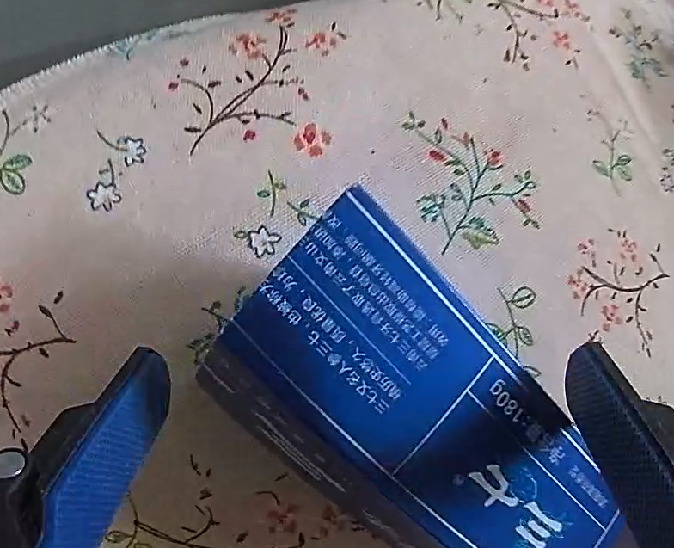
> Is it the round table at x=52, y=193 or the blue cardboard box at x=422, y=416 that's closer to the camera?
That's the blue cardboard box.
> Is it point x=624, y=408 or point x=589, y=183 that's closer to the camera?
That's point x=624, y=408.
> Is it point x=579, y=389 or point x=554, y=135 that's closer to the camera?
That's point x=579, y=389.
